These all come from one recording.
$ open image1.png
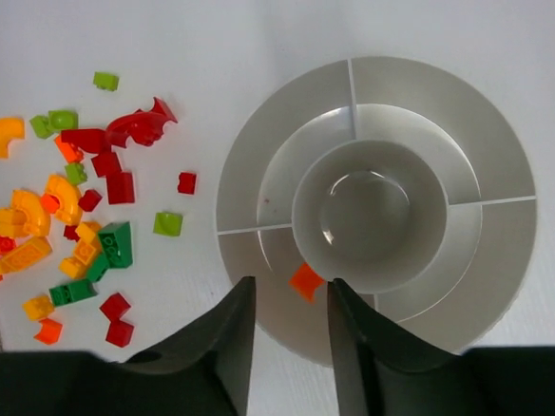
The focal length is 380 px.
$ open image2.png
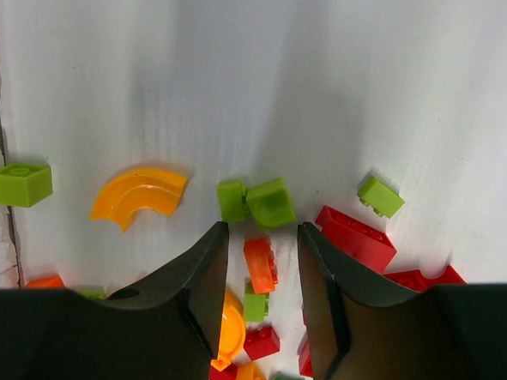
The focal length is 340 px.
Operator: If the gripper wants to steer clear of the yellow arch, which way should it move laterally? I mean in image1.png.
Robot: right
